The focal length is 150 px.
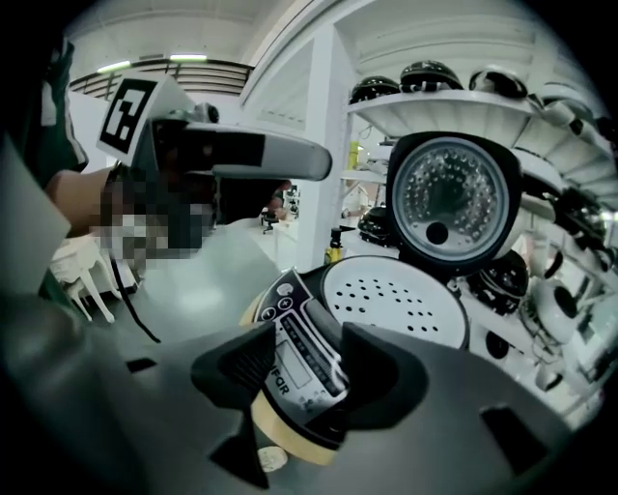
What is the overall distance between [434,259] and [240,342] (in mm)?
356

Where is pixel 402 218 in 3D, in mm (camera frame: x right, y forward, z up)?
(210, 295, 68)

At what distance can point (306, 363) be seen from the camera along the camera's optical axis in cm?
9.7

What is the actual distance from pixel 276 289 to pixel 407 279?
10.63 inches

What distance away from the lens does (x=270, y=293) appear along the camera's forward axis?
16.7 cm

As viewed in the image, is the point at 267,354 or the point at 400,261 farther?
the point at 400,261

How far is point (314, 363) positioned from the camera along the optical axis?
0.313 ft

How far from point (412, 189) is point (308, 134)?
2.923 ft

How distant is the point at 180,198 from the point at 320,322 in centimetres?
14.8

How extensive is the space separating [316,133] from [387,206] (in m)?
0.802

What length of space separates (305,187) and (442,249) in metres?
0.913

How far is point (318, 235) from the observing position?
1.027 meters

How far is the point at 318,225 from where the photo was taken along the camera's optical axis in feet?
3.257

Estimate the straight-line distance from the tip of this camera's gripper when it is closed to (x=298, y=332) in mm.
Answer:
24

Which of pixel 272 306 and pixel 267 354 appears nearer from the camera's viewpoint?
pixel 267 354

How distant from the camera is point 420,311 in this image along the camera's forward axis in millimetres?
214

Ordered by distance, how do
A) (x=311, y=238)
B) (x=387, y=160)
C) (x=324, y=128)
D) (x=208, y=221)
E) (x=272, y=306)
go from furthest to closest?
1. (x=311, y=238)
2. (x=324, y=128)
3. (x=387, y=160)
4. (x=272, y=306)
5. (x=208, y=221)

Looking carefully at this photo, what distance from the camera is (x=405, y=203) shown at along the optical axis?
0.933ft

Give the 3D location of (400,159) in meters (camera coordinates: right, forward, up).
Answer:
(0.187, 0.244, 0.186)

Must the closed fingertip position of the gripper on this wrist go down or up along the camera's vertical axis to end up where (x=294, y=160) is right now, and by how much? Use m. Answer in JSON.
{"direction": "up", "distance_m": 0.108}

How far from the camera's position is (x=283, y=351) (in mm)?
107

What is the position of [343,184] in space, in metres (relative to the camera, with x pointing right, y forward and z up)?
(0.221, 0.892, 0.424)

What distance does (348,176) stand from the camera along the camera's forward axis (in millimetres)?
808

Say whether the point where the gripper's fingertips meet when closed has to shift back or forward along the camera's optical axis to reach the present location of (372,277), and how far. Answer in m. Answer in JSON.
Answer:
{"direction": "forward", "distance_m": 0.194}

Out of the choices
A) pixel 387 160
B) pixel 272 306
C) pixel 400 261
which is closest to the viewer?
pixel 272 306

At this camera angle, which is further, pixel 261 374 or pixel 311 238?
pixel 311 238

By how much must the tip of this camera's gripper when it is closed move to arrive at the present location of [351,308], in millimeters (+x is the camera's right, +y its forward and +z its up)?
(76, 122, -46)
